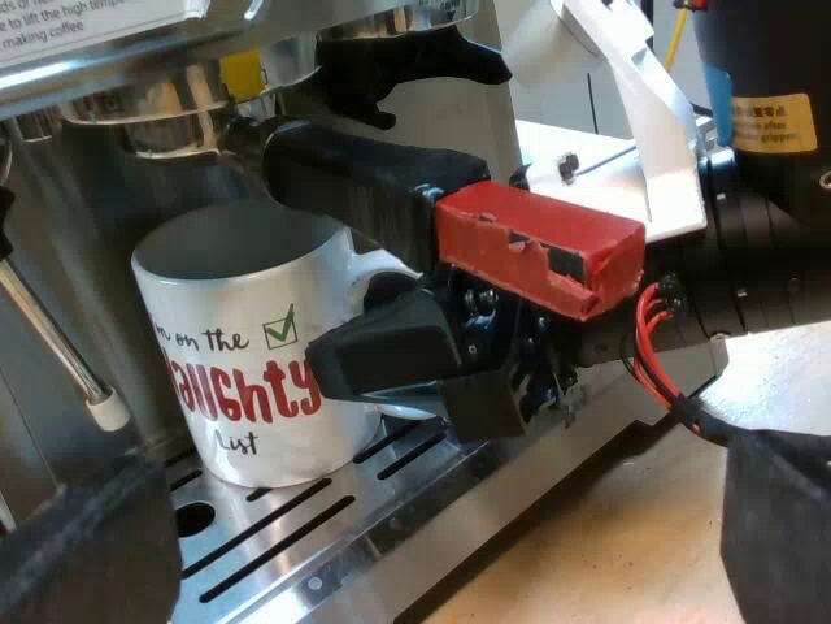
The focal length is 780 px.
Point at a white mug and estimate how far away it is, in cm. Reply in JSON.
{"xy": [247, 351], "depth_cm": 28.0}
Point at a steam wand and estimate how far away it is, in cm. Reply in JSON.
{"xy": [66, 351], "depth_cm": 30.6}
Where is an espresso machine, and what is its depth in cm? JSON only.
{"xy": [156, 78], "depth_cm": 20.5}
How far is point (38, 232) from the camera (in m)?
0.292
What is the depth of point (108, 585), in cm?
10.0
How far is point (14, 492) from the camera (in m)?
0.319
